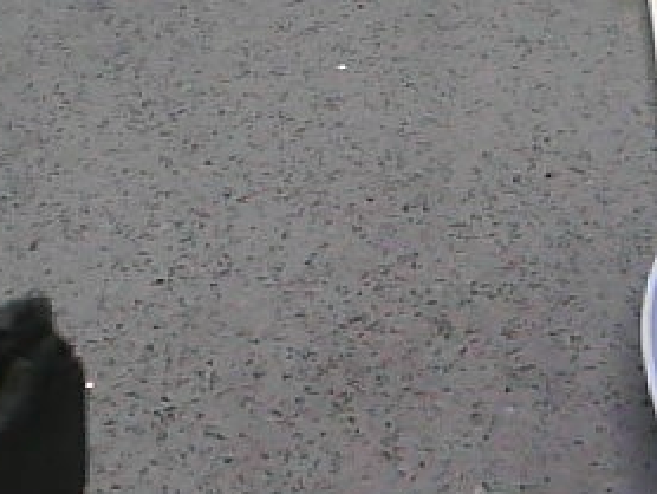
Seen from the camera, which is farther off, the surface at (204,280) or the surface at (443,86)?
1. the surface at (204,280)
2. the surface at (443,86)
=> 2
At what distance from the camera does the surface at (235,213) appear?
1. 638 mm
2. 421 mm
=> 2
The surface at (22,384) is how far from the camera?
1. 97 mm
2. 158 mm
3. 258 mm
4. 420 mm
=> 1
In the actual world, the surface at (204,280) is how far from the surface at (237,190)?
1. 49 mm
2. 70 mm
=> 1
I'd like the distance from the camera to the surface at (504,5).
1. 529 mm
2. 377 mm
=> 1
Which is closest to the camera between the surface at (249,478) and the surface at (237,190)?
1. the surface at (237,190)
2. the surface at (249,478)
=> 2
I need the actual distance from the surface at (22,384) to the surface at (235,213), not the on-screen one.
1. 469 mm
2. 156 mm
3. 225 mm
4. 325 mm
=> 4
